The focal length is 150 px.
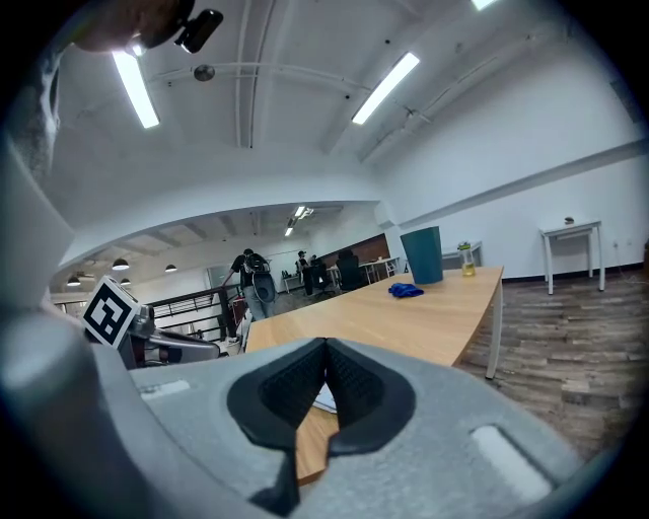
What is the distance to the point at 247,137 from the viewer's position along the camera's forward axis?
201.6 cm

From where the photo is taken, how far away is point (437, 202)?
2.33 meters

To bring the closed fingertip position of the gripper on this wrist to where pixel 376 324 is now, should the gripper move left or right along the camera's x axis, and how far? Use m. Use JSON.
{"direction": "right", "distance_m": 0.164}

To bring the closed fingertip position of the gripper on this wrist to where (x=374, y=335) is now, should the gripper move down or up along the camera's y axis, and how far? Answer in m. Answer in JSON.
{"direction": "down", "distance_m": 0.156}

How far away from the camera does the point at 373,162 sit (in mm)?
3298

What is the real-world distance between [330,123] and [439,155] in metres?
2.05

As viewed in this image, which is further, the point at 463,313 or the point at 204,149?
the point at 204,149

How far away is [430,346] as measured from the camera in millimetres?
267

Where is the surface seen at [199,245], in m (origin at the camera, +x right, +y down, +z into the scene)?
(-4.918, -0.556, 4.845)

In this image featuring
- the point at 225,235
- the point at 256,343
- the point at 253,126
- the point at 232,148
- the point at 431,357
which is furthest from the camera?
the point at 225,235

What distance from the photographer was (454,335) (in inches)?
10.46

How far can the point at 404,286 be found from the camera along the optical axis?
2.181ft

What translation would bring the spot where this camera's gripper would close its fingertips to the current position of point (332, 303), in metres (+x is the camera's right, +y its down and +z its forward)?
(0.033, 0.188, 0.722)

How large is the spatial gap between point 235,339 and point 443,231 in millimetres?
3824

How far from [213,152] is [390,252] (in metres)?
4.25

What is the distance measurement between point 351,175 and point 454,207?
213.6 centimetres

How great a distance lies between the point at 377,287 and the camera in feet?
3.12

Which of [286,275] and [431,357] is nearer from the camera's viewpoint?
[431,357]

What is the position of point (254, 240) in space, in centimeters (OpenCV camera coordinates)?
(-288.0, -76.7, 563.3)

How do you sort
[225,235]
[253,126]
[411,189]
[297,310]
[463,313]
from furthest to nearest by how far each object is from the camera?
[225,235] → [411,189] → [253,126] → [297,310] → [463,313]

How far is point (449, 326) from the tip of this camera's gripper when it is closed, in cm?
38.7

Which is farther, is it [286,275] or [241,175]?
[286,275]

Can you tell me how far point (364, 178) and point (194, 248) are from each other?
6.30 metres

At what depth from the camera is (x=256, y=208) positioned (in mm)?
2260

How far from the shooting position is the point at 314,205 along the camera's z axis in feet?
9.36

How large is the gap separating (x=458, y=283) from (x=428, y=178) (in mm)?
2737

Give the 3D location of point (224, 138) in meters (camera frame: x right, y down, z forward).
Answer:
(-1.790, -2.128, 1.935)
